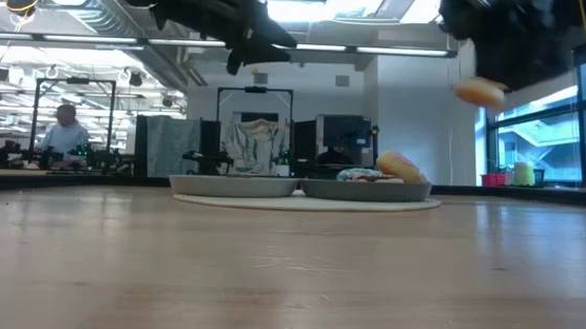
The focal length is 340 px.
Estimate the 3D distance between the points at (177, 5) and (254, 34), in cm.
12.2
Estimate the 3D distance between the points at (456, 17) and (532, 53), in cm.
9.4
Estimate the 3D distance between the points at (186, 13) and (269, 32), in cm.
12.6
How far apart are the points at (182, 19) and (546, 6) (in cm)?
45.5
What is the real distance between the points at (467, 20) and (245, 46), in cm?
32.2
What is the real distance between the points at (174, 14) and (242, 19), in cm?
11.5
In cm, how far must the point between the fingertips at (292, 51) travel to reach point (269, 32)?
5.4
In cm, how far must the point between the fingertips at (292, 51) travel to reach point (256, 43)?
6.3
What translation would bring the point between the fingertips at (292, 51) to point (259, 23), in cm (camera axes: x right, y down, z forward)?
-5.0, -3.2, -3.5
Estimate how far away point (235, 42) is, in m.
0.563
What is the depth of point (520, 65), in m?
0.366
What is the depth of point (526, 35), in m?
0.344
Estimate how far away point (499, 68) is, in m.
0.356
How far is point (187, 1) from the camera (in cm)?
50.5
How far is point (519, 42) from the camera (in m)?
0.345
